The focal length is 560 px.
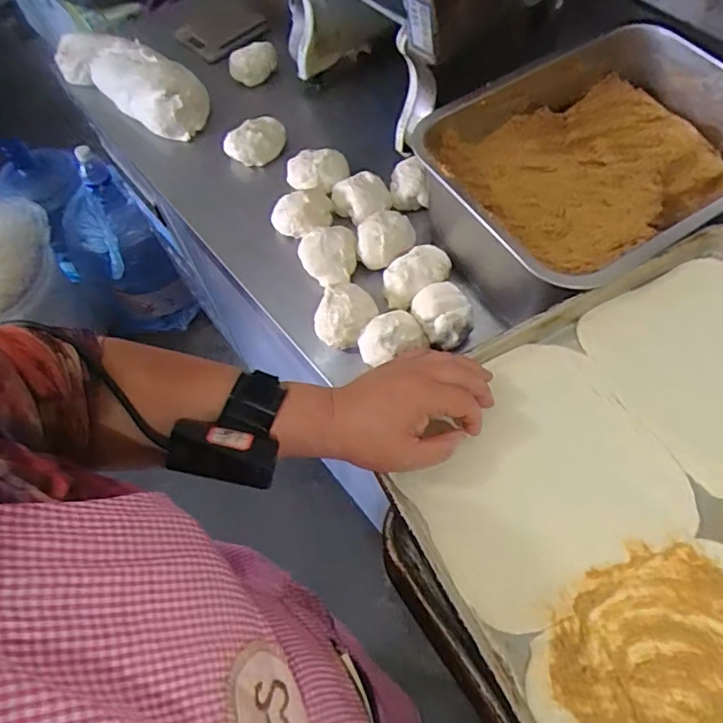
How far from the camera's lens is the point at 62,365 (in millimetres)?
356

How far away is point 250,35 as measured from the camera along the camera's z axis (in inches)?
34.89

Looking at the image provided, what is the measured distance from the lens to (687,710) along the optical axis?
36.2 centimetres

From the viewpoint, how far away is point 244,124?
75.7 cm

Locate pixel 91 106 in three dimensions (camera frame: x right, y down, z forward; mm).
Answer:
(-418, -395, 870)

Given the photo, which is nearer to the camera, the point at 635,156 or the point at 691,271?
the point at 691,271

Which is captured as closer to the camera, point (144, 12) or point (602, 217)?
point (602, 217)

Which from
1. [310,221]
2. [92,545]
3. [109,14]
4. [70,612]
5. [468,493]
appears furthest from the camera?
[109,14]

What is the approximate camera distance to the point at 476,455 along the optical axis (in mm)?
453

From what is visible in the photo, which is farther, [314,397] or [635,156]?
[635,156]

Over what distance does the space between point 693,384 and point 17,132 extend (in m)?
1.555

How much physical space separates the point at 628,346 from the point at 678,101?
0.377 metres

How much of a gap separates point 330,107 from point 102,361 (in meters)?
0.604

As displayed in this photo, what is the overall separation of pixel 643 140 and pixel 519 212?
0.196 meters

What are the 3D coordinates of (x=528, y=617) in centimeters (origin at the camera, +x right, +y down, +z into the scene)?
(11.7, 18.0, 39.4)

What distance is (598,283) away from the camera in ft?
1.607

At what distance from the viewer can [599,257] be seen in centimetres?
54.3

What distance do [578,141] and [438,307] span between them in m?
0.265

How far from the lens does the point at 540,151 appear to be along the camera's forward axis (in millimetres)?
660

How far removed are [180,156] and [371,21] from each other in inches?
12.96

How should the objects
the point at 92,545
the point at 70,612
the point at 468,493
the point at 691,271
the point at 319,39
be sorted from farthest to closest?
the point at 319,39 → the point at 691,271 → the point at 468,493 → the point at 92,545 → the point at 70,612

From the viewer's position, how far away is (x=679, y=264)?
0.519 m

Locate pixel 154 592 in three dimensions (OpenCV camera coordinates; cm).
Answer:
(-9.3, 10.4, 25.2)
